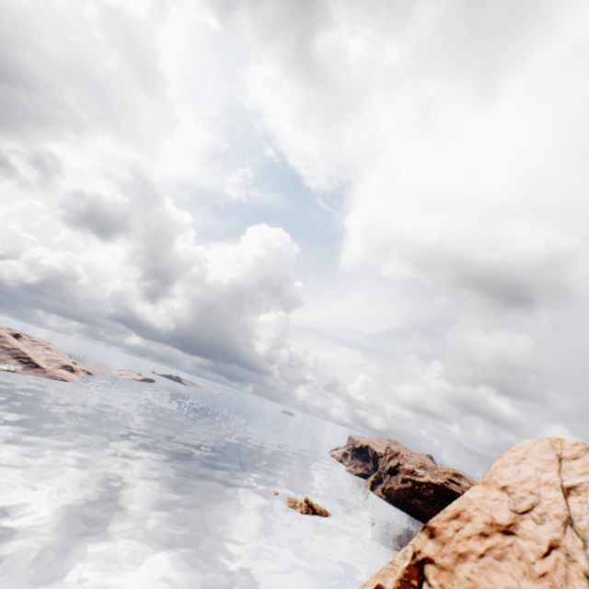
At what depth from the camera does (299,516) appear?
59.4 metres

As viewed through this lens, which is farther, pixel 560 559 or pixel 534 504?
pixel 534 504

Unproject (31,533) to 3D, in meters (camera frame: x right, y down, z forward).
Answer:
(-28.55, 25.95, 32.00)

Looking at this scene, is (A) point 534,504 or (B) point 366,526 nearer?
(A) point 534,504

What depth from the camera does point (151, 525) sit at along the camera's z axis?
133 ft

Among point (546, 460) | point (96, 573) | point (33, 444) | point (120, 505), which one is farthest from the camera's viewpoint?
point (33, 444)

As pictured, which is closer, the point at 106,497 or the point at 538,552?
the point at 538,552

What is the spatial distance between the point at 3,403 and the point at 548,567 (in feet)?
332

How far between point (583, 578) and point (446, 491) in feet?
188

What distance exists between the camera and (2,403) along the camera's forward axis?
223ft

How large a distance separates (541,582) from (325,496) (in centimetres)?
5593

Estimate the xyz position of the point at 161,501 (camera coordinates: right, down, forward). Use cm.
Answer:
(-2156, 3350, 4775)

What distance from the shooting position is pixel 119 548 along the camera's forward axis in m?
34.0

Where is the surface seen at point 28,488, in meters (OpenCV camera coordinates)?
(-35.78, 26.11, 39.69)

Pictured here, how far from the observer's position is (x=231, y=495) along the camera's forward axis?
193 feet

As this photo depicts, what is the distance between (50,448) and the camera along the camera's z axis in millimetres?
53281

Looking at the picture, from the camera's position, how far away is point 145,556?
34156 mm

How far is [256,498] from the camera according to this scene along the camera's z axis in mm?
61438

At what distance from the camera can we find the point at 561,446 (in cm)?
3900

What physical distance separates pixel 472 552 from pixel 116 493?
5041cm

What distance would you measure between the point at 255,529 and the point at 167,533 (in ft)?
49.7

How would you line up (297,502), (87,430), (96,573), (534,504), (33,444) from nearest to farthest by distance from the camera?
(96,573) < (534,504) < (33,444) < (297,502) < (87,430)

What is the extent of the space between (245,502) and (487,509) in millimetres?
41547
